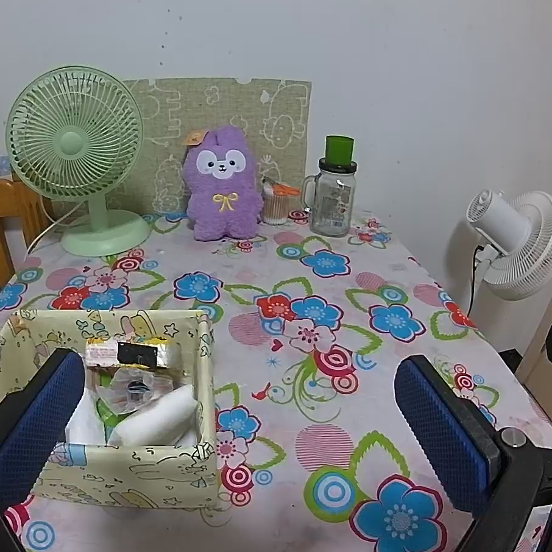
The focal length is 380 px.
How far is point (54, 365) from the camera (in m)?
0.096
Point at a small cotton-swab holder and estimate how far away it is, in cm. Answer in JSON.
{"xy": [278, 203], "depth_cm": 72.7}
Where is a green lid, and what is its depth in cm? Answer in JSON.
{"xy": [340, 151], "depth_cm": 64.0}
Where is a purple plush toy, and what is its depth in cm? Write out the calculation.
Position in the image: (222, 186)
Endpoints: (188, 188), (256, 180)
Size in pixels = √((256 - 188)² + (188 - 180)²) = 68 px
True size ≈ 12.7 cm
Depth = focal length × true size / size in pixels = 380 × 12.7 / 68 = 71.0 cm
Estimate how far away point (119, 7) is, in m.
0.593
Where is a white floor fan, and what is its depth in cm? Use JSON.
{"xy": [517, 246], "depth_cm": 70.3}
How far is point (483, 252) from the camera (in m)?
0.753
